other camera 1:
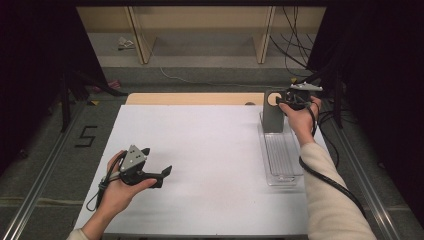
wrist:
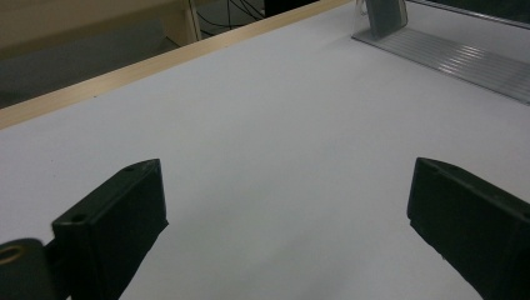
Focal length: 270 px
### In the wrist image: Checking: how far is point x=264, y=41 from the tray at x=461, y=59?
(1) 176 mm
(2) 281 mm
(2) 281 mm

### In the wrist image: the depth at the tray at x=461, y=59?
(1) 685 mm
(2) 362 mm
(2) 362 mm

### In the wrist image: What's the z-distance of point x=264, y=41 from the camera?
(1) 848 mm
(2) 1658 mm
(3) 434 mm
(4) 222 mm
(3) 434 mm

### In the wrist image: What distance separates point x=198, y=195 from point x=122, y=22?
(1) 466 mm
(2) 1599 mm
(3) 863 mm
(2) 1599 mm

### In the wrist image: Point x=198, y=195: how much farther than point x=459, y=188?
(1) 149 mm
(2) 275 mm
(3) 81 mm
(1) 149 mm

